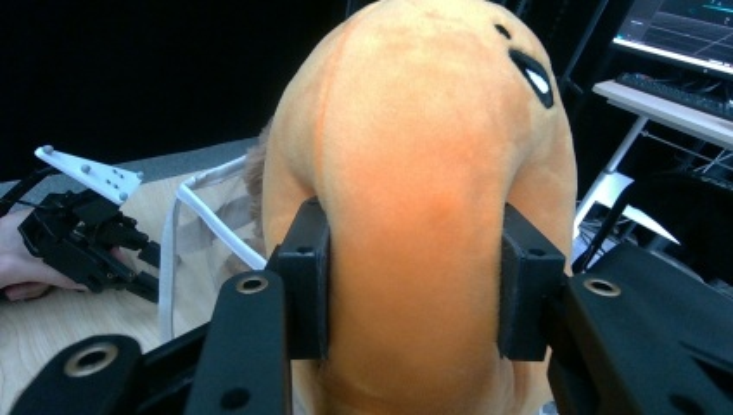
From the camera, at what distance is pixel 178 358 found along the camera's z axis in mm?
67

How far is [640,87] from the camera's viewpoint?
1.221 metres

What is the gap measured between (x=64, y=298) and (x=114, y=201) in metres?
0.147

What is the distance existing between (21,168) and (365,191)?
158.8 cm

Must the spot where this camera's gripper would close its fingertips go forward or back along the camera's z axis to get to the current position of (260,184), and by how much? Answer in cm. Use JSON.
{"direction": "forward", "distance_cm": 12.6}

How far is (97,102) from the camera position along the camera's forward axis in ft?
3.963

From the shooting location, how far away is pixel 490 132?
0.270 ft

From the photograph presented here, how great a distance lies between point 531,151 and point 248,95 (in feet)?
5.163

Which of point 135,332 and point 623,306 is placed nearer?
point 623,306

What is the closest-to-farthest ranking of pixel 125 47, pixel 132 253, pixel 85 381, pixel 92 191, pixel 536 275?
pixel 85 381
pixel 536 275
pixel 92 191
pixel 132 253
pixel 125 47

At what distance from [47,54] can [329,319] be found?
139.8 cm

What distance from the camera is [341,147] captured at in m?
0.082

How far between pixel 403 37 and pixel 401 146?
2.8 cm

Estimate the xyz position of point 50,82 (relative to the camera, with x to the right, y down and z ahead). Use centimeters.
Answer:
(-93.0, -37.4, 110.3)

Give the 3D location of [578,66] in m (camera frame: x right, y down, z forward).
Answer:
(0.878, -0.584, 1.534)

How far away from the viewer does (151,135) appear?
137.8 cm

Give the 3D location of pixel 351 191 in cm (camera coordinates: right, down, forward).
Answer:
(-0.3, -0.4, 8.1)

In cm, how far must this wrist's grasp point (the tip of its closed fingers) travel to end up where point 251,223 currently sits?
21.2

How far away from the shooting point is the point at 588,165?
174.9cm

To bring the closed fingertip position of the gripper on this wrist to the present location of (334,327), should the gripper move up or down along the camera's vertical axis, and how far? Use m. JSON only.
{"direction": "down", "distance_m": 0.020}

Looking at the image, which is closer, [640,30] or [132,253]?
[132,253]

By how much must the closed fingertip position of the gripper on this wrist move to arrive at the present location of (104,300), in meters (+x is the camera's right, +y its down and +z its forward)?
(-0.282, 0.088, 0.279)

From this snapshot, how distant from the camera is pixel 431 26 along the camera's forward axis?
0.089 m

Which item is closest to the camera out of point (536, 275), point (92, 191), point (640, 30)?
point (536, 275)

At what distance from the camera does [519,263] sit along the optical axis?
75 millimetres

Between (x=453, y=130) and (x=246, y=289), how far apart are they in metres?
0.053

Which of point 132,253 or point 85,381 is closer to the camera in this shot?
point 85,381
